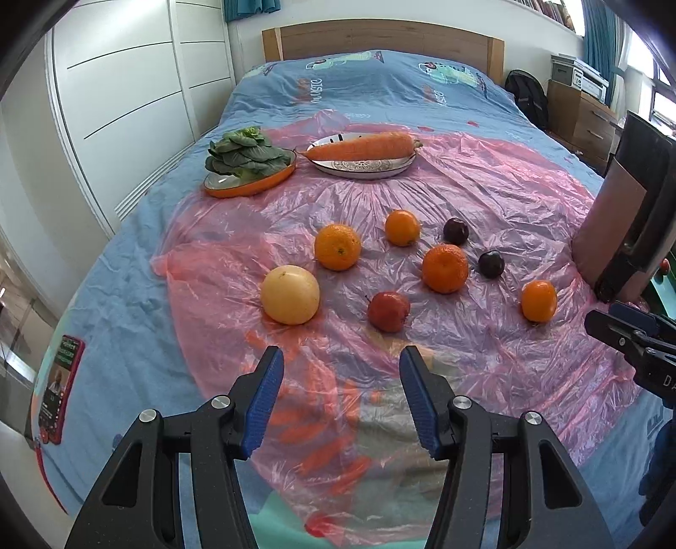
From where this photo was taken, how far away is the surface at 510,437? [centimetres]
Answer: 5.9 centimetres
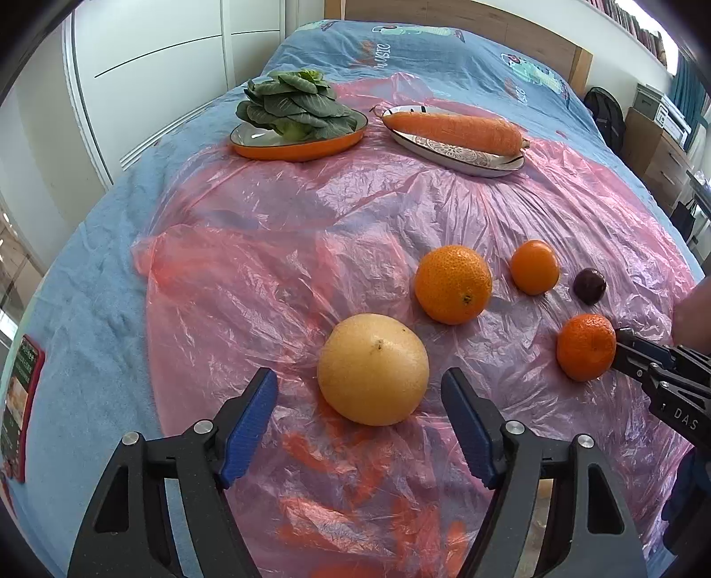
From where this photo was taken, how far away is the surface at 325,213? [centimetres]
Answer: 18.2 centimetres
